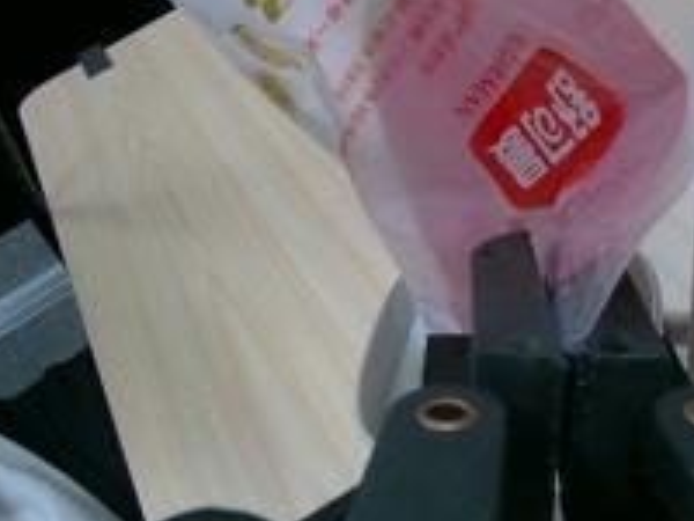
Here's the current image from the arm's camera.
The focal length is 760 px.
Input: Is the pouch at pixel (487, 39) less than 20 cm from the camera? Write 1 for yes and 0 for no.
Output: 1
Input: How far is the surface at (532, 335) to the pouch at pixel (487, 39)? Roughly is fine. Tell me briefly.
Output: Roughly 5 cm in a straight line.
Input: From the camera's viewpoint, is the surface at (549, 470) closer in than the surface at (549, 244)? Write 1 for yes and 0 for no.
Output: 1
